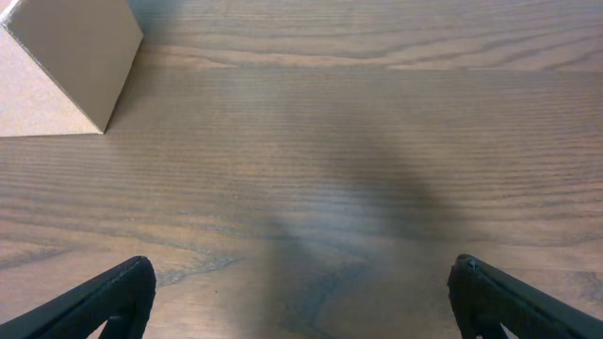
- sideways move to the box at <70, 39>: 16.1 centimeters to the left
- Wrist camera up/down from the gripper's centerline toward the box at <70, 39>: up
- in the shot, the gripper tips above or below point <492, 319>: above
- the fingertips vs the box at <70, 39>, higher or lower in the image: lower
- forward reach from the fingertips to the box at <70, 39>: 15.8 centimeters
